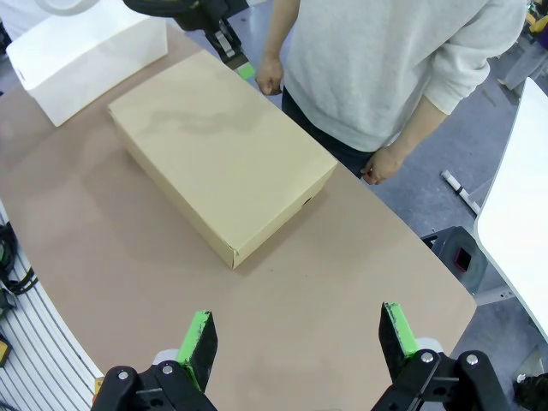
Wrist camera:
The surface at x=66, y=191 to the surface at x=193, y=204, how far?
Roughly 0.319 m.

The surface at x=12, y=187 to the surface at x=321, y=157, how far?
Roughly 0.642 m.

The surface at x=107, y=212 to the surface at x=314, y=295, how far?
Roughly 0.387 m.

Tell me how far into the scene the surface at x=314, y=295 sits, measured from the camera.
Roughly 0.481 m.

Estimate the camera's range to the surface at x=66, y=191.
Roughly 0.524 m.

Guess how far the surface at x=237, y=288 is from the lens.
Roughly 0.481 m.

Compare the surface at x=321, y=157 with the surface at x=12, y=187: which one is closer to the camera?
The surface at x=321, y=157.

How far is the surface at x=107, y=212 from me, looking through this camera?
Roughly 0.514 m.

